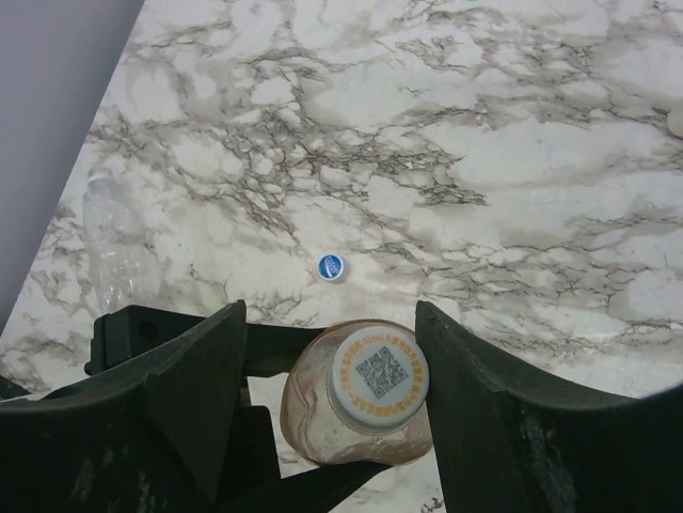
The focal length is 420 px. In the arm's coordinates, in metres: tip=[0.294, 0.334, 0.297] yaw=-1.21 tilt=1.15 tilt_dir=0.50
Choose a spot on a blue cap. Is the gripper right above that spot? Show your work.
Blue cap: pixel (332, 266)
Spot straight below the gripper: (345, 320)
Offset right in the image ≈ -0.087 m
Offset up in the image ≈ 0.085 m
Image right, in the arm's axes = (cos(yaw), sin(yaw)) = (cos(-1.21), sin(-1.21)) = (0.353, -0.936)
Image up, in the arm's axes = (-sin(yaw), cos(yaw)) = (0.936, 0.353)
Move = offset right * image right + offset up * image up = -0.087 * (0.353, -0.936) + 0.085 * (0.936, 0.353) = (0.049, 0.111) m
New position = tip + move = (0.294, 0.334) + (0.049, 0.111) = (0.343, 0.445) m
Length of the move = sqrt(0.049^2 + 0.111^2) = 0.121 m
Lined up (within 0.02 m)? 0.121 >= 0.02, so no
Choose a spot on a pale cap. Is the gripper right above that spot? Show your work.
Pale cap: pixel (380, 376)
Spot straight below the gripper: (345, 320)
Offset right in the image ≈ 0.022 m
Offset up in the image ≈ -0.021 m
Image right, in the arm's axes = (cos(yaw), sin(yaw)) = (cos(-1.21), sin(-1.21)) = (0.353, -0.936)
Image up, in the arm's axes = (-sin(yaw), cos(yaw)) = (0.936, 0.353)
Move = offset right * image right + offset up * image up = 0.022 * (0.353, -0.936) + (-0.021) * (0.936, 0.353) = (-0.012, -0.028) m
New position = tip + move = (0.294, 0.334) + (-0.012, -0.028) = (0.282, 0.306) m
Length of the move = sqrt((-0.012)^2 + (-0.028)^2) = 0.030 m
Lined up (within 0.02 m)? 0.030 >= 0.02, so no
